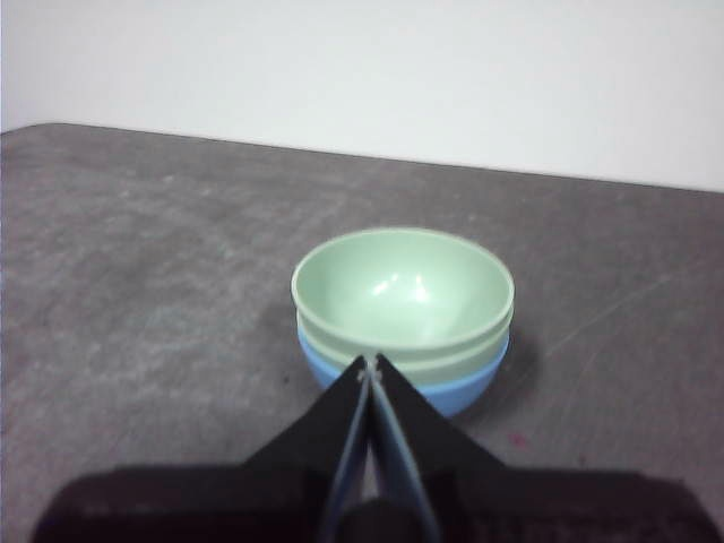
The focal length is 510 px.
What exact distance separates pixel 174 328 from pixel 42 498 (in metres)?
0.157

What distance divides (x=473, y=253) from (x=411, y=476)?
0.918 feet

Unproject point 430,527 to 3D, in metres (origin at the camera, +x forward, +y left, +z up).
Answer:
(0.071, -0.008, -0.036)

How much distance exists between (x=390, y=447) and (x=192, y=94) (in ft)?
2.925

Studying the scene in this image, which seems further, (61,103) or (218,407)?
(61,103)

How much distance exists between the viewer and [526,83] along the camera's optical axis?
0.706 meters

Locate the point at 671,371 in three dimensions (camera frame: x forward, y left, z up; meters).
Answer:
(0.377, -0.221, -0.075)

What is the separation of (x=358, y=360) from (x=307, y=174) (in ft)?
2.103

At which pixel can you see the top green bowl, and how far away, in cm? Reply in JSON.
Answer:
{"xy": [402, 284], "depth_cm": 38.8}

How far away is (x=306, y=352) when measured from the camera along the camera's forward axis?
1.003 ft

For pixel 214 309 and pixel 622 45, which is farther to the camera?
pixel 622 45

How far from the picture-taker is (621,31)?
644mm

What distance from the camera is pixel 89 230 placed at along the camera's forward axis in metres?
0.564

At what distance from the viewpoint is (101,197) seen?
64.5 cm

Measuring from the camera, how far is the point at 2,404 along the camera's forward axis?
1.103ft

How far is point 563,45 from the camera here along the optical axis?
0.671 meters

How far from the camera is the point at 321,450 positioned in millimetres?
84

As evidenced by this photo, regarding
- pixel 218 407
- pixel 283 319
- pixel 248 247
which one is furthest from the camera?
pixel 248 247
